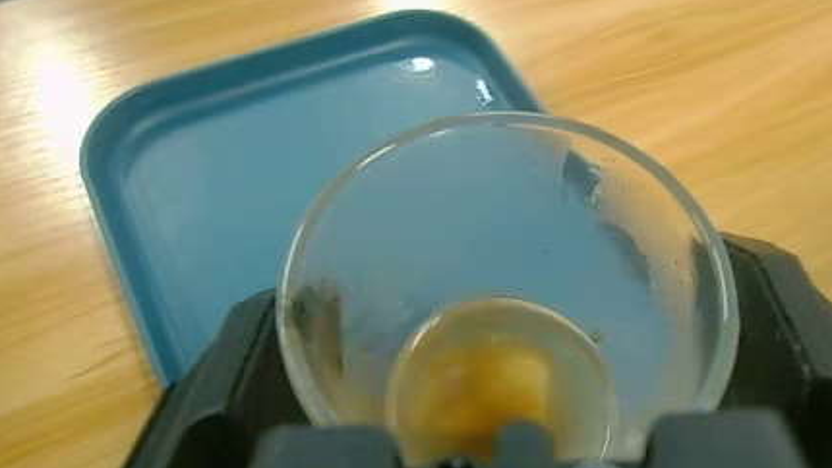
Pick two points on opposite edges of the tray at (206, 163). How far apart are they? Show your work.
Actual size ≈ 16.9 cm
Edges: (114, 263), (448, 15)
Size in the image = sqrt((448 - 114)^2 + (263 - 15)^2) = 416 px
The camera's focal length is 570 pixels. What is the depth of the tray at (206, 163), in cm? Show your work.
Depth = focal length * actual size / size in the image = 570 * 16.9 / 416 = 23.2 cm
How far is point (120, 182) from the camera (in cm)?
21.2
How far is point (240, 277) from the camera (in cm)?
20.5
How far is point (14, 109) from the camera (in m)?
0.222
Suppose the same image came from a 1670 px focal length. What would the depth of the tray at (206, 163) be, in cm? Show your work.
Depth = focal length * actual size / size in the image = 1670 * 16.9 / 416 = 67.8 cm
